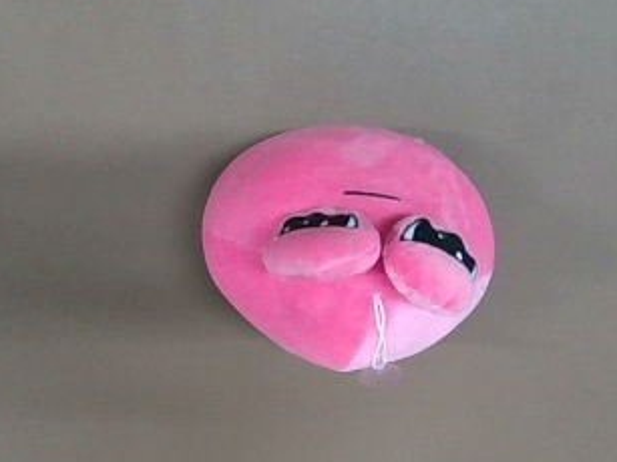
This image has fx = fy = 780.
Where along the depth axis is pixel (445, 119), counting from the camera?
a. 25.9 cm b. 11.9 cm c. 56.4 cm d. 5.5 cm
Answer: c
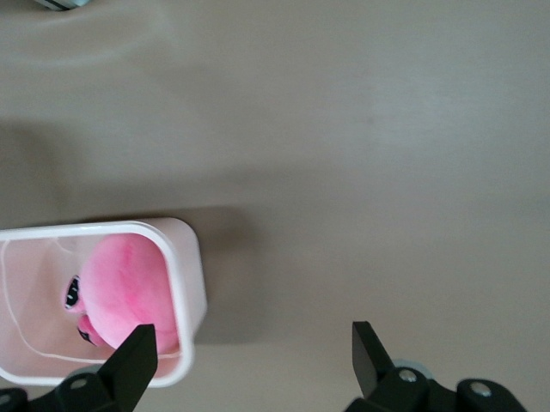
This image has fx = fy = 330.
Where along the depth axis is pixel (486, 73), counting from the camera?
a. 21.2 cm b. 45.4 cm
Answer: b
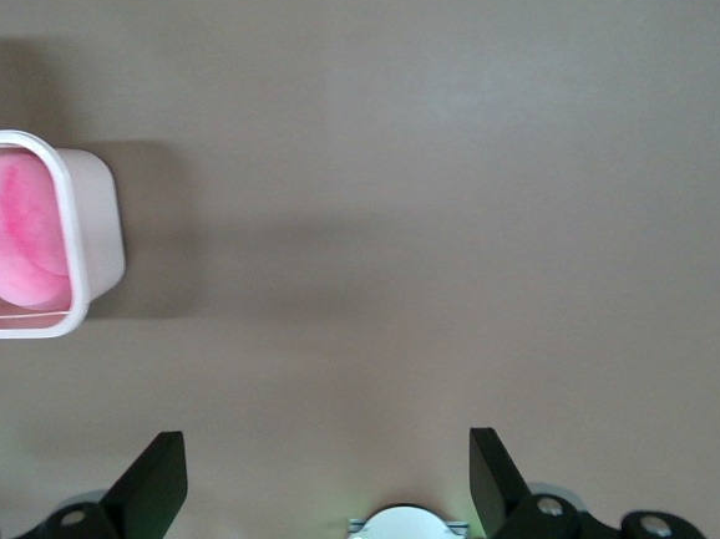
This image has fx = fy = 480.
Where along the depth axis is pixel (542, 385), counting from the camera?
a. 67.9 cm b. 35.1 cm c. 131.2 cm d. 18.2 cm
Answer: a
